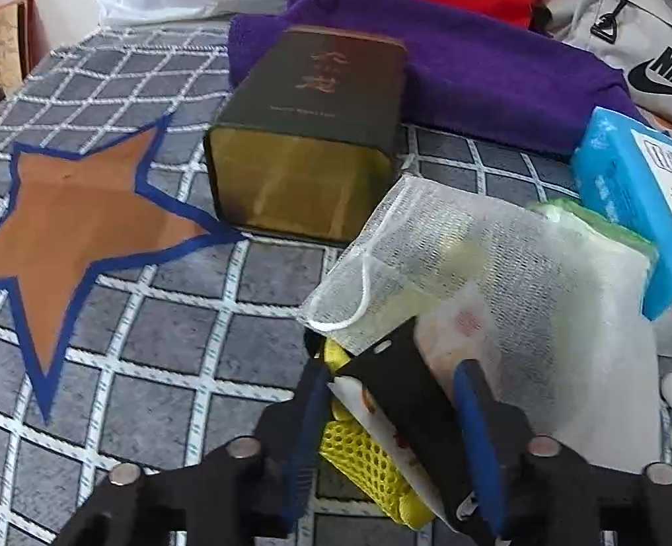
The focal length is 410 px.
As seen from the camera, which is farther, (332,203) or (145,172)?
(145,172)

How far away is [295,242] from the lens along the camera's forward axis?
19.5 centimetres

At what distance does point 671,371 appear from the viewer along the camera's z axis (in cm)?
16.5

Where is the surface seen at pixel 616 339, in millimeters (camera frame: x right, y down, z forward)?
(108, 27, 129)

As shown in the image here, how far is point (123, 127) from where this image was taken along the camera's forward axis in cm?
23.9

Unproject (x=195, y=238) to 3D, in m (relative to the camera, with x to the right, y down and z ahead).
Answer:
(-0.070, -0.016, 0.191)

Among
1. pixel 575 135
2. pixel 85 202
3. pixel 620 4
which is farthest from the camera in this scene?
pixel 620 4

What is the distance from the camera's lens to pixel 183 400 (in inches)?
5.68

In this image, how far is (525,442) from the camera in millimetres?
76

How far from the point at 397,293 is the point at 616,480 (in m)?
0.08

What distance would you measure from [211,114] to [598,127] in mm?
257

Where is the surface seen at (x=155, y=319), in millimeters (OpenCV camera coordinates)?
(-79, 20, 164)

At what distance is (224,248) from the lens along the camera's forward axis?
18.9cm

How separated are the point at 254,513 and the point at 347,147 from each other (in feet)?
0.41

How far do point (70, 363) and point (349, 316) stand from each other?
12.6cm

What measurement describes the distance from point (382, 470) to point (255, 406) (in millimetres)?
57

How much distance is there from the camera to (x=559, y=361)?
125mm

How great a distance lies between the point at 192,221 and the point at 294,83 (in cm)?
8.4

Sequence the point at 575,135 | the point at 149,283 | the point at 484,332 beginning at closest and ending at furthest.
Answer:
the point at 484,332 → the point at 149,283 → the point at 575,135

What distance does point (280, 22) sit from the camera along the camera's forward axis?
0.751 feet

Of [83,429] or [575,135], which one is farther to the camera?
[575,135]

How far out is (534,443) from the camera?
2.88 inches

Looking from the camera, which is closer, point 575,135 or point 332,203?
point 332,203
